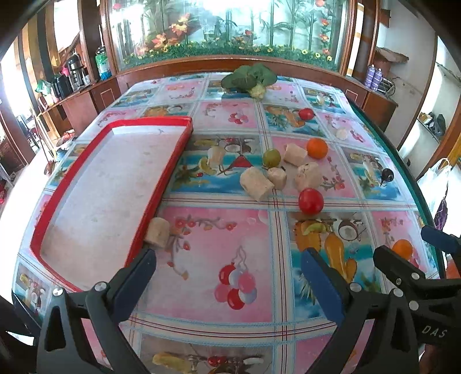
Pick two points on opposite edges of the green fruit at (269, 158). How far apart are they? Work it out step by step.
Actual span: about 2.6 cm
Edge pixels: (262, 160), (281, 156)
Span in the image = sqrt((281 - 262)^2 + (160 - 156)^2) = 19 px
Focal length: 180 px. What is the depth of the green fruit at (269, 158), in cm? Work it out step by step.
Depth = focal length * actual span / span in the image = 180 * 2.6 / 19 = 24.6 cm
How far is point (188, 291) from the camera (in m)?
0.15
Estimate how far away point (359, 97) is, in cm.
91.3
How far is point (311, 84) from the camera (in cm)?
44.4
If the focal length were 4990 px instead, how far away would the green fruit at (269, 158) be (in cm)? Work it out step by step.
Depth = focal length * actual span / span in the image = 4990 * 2.6 / 19 = 682.8 cm
